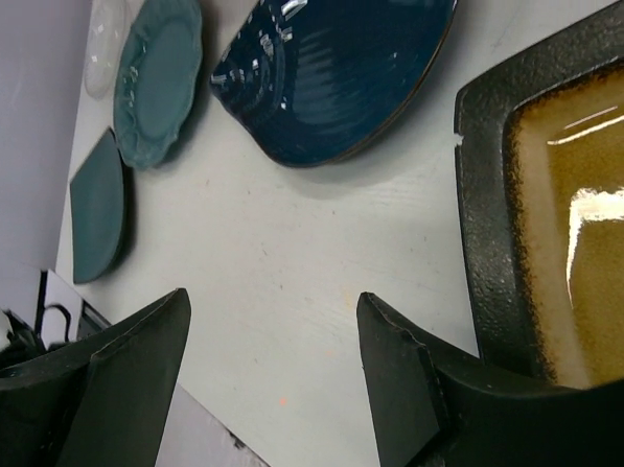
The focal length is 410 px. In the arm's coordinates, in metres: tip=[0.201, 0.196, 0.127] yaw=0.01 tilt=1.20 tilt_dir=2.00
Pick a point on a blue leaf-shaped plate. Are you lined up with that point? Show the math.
Blue leaf-shaped plate: at (314, 75)
Spot straight below the gripper: (425, 306)
Error right in the picture ≈ -0.069 m
Error up in the picture ≈ 0.162 m
Picture right, in the arm's axes = (cos(yaw), sin(yaw)) = (cos(0.01), sin(0.01)) = (1.000, 0.010)
Picture up, in the arm's axes = (-sin(yaw), cos(yaw)) = (-0.010, 1.000)
Move = error right × picture right + error up × picture up = -0.069 × (1.000, 0.010) + 0.162 × (-0.010, 1.000) = (-0.071, 0.161) m
Target = tip + move = (0.201, 0.196) + (-0.071, 0.161) = (0.130, 0.357) m
Distance to move = √((-0.071)² + 0.161²) = 0.176 m
Lined up (within 0.02 m)? 0.176 ≥ 0.02, so no
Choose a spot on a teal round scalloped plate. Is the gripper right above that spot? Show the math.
Teal round scalloped plate: at (160, 60)
Spot straight below the gripper: (425, 306)
Error right in the picture ≈ -0.303 m
Error up in the picture ≈ 0.282 m
Picture right, in the arm's axes = (cos(yaw), sin(yaw)) = (cos(0.01), sin(0.01)) = (1.000, 0.010)
Picture up, in the arm's axes = (-sin(yaw), cos(yaw)) = (-0.010, 1.000)
Move = error right × picture right + error up × picture up = -0.303 × (1.000, 0.010) + 0.282 × (-0.010, 1.000) = (-0.306, 0.279) m
Target = tip + move = (0.201, 0.196) + (-0.306, 0.279) = (-0.105, 0.475) m
Distance to move = √((-0.306)² + 0.279²) = 0.414 m
Lined up (within 0.02 m)? 0.414 ≥ 0.02, so no
